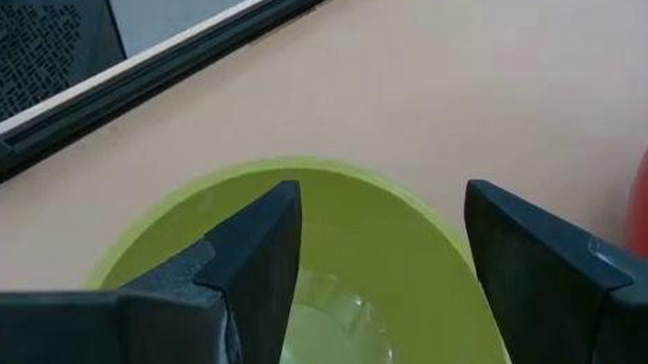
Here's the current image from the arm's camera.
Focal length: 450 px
Checking alignment with the lime green bowl at column 391, row 312: does the arm go left or right? Right
Tell me the along-axis distance from the gripper's tips to the lime green bowl at column 391, row 312. A rough figure will do. About 12 centimetres
I want to point straight at the lime green bowl at column 391, row 312. In my camera view, up or down? Down
